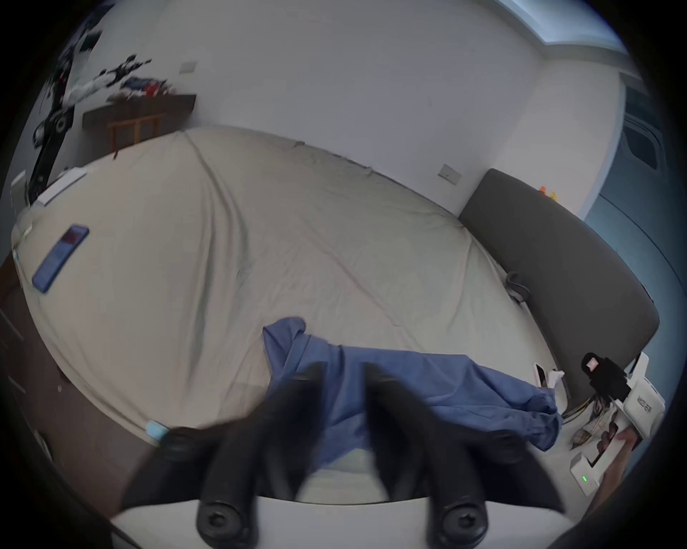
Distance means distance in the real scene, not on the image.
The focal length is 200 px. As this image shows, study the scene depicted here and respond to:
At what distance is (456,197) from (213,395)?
1.748 m

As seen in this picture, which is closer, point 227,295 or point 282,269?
point 227,295

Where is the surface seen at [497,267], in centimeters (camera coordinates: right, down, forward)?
(81.8, -4.3, 88.6)

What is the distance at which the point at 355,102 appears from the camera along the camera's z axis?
3.269 ft

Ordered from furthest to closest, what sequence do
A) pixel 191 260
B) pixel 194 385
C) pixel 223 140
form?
pixel 223 140, pixel 191 260, pixel 194 385

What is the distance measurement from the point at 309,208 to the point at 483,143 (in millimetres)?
1488

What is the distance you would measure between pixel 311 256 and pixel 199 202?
0.912 ft

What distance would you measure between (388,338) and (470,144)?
156.8cm

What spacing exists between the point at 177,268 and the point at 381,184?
1.061 m

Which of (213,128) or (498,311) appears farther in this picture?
(213,128)

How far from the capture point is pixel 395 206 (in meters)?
0.821

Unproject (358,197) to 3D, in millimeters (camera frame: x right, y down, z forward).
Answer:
(54, -283, 707)

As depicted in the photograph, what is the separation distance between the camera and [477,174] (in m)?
1.226

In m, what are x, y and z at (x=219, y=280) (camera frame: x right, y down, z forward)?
(-0.171, 0.006, 0.248)

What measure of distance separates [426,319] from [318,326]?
0.710ft

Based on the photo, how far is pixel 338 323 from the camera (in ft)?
0.915

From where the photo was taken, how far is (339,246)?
1.382ft

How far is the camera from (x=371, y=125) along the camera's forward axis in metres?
1.096

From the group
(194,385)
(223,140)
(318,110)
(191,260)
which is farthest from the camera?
(318,110)

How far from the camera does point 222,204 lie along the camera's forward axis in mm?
367

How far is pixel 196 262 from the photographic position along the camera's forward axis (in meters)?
0.248

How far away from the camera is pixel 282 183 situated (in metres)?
0.551

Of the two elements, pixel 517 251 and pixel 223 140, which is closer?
pixel 223 140
